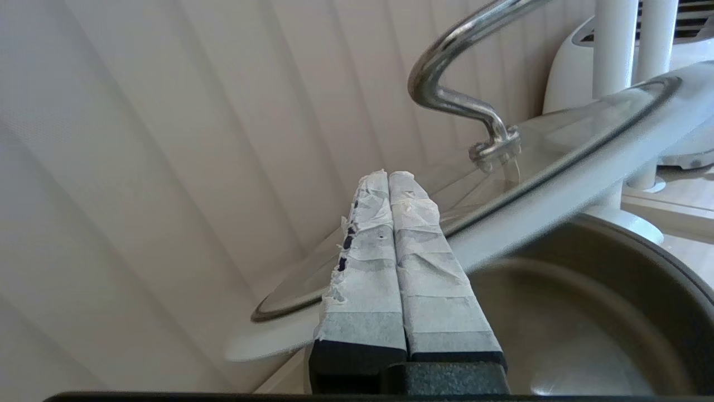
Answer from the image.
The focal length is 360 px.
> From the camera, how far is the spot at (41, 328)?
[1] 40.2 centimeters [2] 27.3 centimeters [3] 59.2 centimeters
2
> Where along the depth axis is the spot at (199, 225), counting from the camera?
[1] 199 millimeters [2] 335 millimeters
2
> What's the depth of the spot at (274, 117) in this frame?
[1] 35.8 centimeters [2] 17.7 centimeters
1
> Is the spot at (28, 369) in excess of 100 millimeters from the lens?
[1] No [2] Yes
2
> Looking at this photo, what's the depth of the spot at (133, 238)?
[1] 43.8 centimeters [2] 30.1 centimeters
2
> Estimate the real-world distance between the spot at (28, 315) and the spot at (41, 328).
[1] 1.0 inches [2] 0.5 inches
2
